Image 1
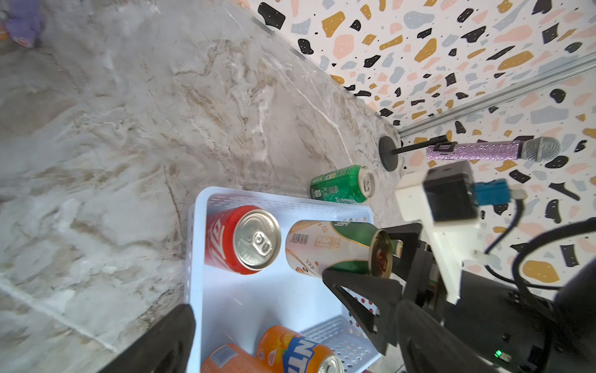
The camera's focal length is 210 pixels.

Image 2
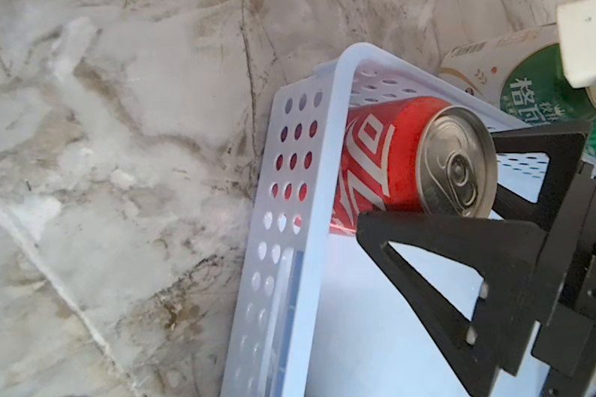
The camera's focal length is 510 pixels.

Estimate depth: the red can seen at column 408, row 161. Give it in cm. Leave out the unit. 20.9
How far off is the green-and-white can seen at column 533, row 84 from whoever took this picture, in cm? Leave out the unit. 31.9
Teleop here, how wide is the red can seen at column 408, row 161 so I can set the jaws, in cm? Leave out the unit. 4.7
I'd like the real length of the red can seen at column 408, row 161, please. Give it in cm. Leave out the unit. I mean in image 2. 7.2
